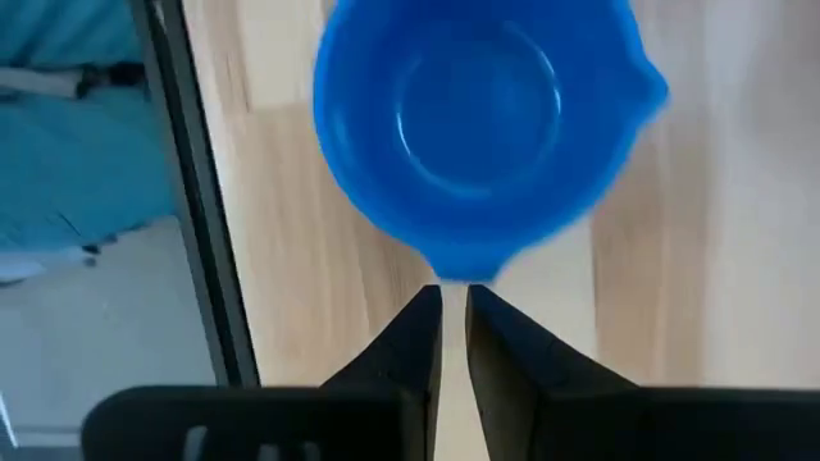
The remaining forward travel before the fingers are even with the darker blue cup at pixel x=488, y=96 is 2 inches.
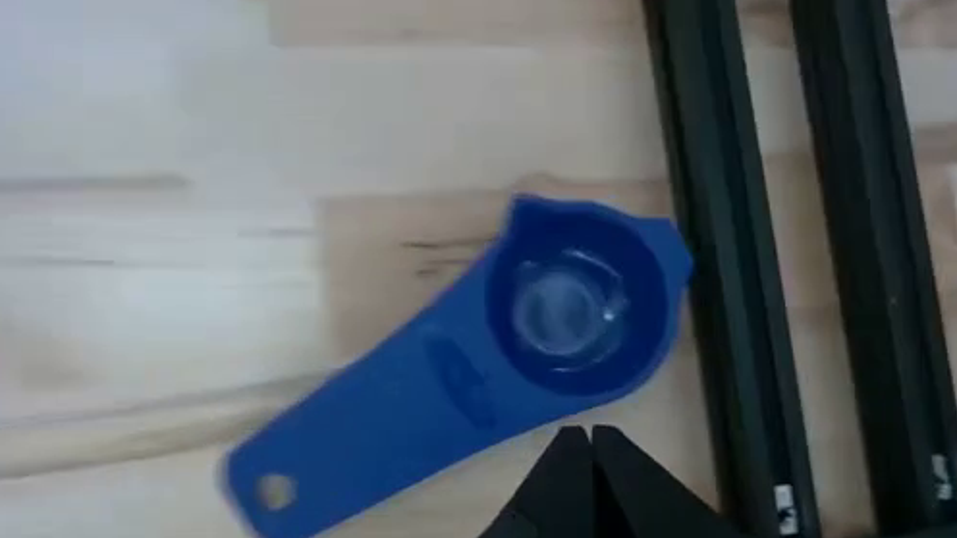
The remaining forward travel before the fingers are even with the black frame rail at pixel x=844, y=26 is 5 inches.
